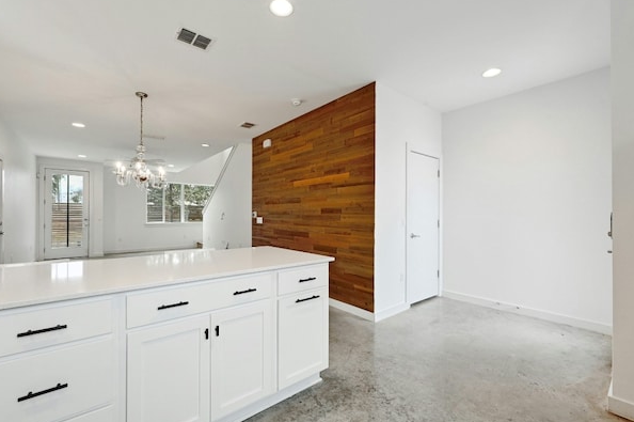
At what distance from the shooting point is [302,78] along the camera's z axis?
3143 mm

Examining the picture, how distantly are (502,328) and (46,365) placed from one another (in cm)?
373

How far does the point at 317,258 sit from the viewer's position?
80.9 inches

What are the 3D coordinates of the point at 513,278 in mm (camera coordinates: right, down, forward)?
(2461, 843, 3571)

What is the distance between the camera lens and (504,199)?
3.68 metres

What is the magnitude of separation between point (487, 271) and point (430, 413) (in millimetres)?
2596

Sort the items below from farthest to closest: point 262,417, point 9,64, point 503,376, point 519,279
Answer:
1. point 519,279
2. point 9,64
3. point 503,376
4. point 262,417

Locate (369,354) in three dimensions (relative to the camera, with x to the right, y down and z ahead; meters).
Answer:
(0.47, 1.28, 2.52)

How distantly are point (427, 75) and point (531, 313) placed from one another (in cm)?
306

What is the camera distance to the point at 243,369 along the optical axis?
5.37ft

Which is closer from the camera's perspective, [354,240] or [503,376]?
[503,376]

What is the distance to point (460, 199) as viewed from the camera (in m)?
4.08

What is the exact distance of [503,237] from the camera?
3.68 metres

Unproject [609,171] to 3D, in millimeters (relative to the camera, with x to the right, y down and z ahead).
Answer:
(2998, -405, 2944)

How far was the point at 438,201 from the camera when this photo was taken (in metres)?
4.21

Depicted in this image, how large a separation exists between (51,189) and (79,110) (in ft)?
16.6

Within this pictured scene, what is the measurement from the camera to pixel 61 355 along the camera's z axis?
1.13m

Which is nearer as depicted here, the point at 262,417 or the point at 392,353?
the point at 262,417

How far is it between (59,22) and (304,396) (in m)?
3.32

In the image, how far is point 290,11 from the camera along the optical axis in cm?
208

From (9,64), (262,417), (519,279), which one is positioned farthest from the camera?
(519,279)

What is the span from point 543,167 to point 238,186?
17.7ft

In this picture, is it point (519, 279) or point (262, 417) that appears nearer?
point (262, 417)
